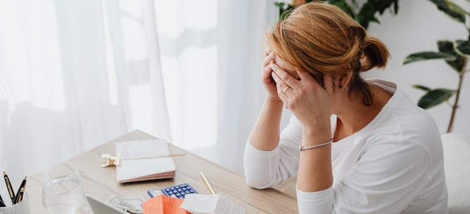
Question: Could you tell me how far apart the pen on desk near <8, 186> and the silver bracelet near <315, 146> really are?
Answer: 0.59 m

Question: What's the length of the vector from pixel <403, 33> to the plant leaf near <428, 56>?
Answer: 0.32 m

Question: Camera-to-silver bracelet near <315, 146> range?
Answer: 1.28 m

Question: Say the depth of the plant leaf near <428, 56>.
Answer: 2.16 m

